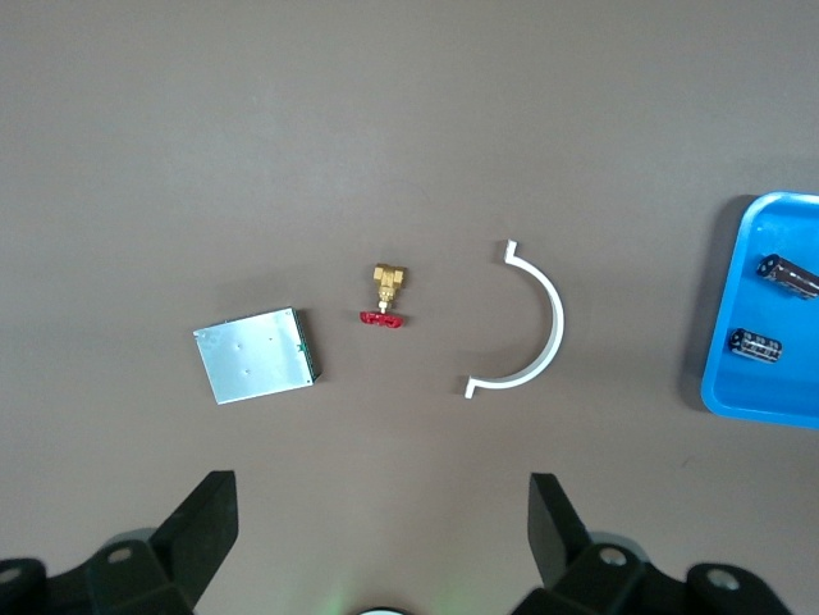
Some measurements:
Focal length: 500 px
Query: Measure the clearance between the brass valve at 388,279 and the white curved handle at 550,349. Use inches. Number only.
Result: 4.4
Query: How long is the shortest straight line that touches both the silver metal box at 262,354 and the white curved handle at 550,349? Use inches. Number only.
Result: 7.2
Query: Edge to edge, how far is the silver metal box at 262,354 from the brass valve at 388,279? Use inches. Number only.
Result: 3.8
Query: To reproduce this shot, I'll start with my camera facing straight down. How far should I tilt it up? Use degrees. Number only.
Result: 11
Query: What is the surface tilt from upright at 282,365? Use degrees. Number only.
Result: 89
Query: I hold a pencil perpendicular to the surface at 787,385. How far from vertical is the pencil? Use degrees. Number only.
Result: 1
